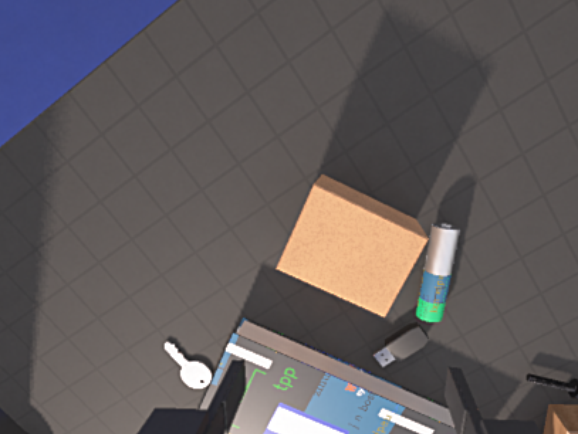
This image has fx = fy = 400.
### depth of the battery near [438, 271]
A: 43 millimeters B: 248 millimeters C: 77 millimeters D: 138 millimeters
B

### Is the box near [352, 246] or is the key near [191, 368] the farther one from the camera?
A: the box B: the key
B

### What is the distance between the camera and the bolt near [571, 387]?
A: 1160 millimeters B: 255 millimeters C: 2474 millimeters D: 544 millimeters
B

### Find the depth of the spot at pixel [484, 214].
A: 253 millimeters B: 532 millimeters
A

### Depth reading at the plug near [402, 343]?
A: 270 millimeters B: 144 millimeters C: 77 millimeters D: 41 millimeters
A

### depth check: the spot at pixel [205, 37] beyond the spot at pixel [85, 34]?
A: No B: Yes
A

